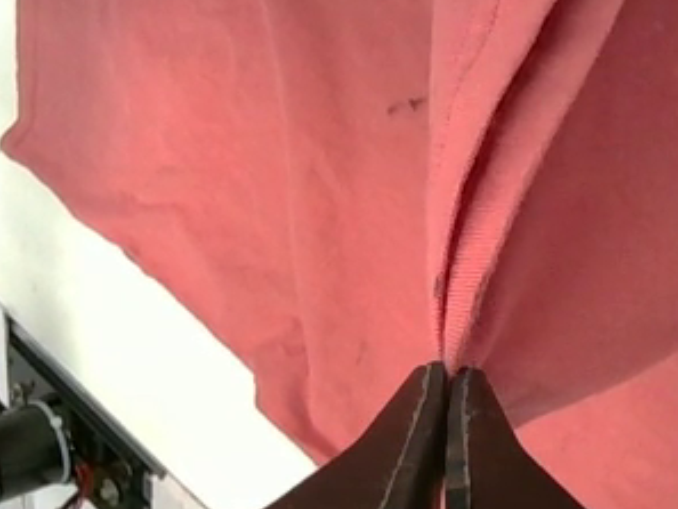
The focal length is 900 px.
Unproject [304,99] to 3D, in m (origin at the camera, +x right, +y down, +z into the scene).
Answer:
(-0.014, -0.069, 0.408)

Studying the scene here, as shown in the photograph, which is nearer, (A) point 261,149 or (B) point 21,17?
(A) point 261,149

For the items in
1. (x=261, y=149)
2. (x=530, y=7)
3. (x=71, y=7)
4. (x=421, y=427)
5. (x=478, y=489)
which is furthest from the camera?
(x=71, y=7)

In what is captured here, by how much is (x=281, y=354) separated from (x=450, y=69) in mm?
309

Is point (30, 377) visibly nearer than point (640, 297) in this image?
No

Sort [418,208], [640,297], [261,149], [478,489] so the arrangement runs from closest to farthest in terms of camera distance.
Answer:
1. [478,489]
2. [640,297]
3. [418,208]
4. [261,149]

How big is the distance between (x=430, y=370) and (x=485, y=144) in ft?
0.130

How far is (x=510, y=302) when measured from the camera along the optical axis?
15.3 cm

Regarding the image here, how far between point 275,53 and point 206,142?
0.086m

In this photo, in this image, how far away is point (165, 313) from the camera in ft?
1.842

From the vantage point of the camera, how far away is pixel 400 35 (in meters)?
0.363

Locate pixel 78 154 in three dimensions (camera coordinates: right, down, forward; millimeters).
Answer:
(-159, -62, 591)

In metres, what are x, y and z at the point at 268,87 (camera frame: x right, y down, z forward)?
(-0.032, -0.079, 0.439)

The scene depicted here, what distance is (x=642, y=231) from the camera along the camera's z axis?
17.2 centimetres

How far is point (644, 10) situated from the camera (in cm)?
18.9

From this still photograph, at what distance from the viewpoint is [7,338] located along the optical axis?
0.771 metres

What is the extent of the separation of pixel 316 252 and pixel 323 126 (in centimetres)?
5.7

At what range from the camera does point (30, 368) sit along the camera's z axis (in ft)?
2.413

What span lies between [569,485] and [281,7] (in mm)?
243

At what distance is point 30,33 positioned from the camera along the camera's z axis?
0.629m

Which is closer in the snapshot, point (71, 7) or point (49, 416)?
point (71, 7)

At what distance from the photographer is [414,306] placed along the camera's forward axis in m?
0.385

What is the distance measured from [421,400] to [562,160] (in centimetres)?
6.4
